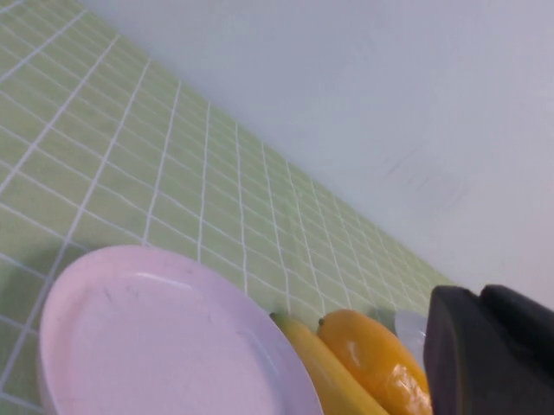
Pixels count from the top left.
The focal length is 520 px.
Tell me if point (212, 75) is nearer to the camera than 30 centimeters. Format: JSON
=> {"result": false}
If you measured straight from point (304, 184) to point (177, 94) with a ruler, what would you get? Report lengths in cm. Format: JSON
=> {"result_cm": 22.1}
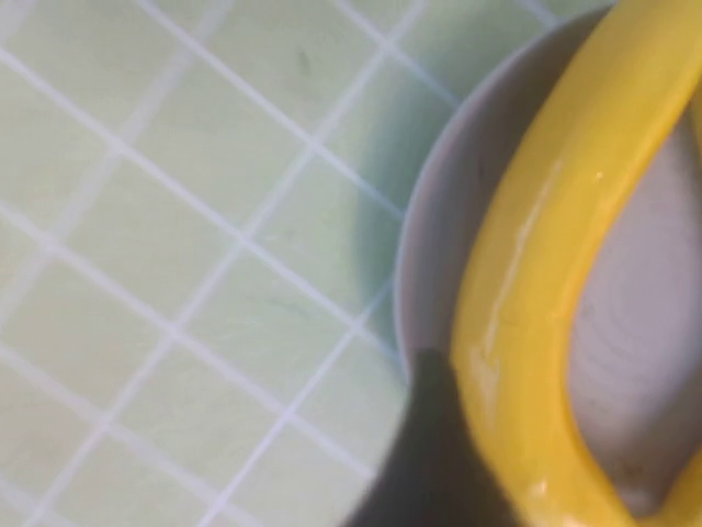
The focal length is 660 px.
Tell me if point (562, 76) is nearer to the camera than 35 centimeters. Format: JSON
=> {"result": true}
If you measured straight from point (289, 298) to point (430, 237) with a ruler, what would you get? Report lengths in cm. Format: JSON
=> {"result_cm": 5.2}
